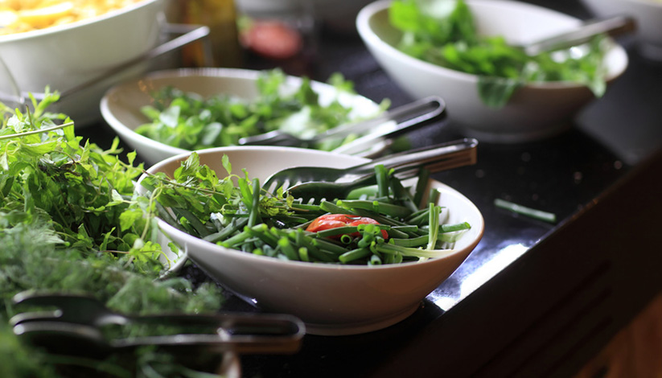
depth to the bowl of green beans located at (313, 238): 70.5 cm
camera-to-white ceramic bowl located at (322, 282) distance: 67.3 cm
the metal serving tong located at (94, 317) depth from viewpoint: 59.1 cm
